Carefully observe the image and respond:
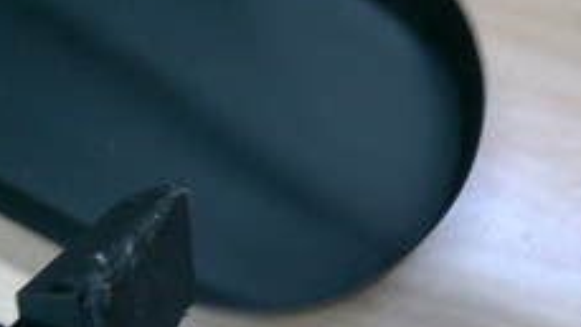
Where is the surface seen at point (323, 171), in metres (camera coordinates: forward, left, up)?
(0.202, -0.012, -0.003)

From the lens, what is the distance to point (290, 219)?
19.6cm

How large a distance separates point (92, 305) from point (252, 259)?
0.128 meters

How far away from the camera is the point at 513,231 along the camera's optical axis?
193mm

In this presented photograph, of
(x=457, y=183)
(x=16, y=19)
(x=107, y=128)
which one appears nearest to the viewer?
(x=457, y=183)

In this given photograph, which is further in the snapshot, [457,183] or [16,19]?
[16,19]

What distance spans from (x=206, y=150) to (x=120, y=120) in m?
0.035

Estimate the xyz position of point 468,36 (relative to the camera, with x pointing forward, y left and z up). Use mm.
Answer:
(196, -64, 46)

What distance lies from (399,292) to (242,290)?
5.4cm

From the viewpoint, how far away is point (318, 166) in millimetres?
203

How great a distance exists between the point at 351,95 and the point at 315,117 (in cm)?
1.7

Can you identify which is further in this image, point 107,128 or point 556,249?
point 107,128

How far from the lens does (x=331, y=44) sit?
22.0 cm

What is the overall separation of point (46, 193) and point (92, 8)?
0.080 m

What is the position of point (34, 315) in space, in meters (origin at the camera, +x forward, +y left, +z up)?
(0.065, 0.029, -0.018)

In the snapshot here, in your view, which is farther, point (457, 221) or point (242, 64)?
point (242, 64)

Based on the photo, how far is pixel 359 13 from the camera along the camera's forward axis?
0.224 metres

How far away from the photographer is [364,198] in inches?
7.78

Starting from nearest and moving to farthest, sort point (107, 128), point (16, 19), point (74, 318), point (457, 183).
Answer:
point (74, 318) → point (457, 183) → point (107, 128) → point (16, 19)

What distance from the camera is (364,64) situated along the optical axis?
0.709 feet

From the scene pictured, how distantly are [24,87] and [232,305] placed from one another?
116mm

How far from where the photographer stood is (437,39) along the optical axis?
0.696ft

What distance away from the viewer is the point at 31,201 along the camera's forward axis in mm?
204
